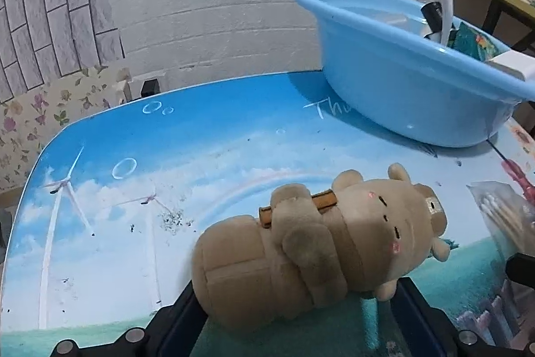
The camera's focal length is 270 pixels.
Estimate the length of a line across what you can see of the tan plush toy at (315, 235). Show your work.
Actual span ≈ 4.5 cm
Endpoints: (304, 186), (331, 304)
Span in pixels = √((331 - 304)² + (304 - 186)²) = 121 px
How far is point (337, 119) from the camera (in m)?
0.218
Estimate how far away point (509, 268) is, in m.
0.127
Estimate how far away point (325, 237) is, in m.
0.090
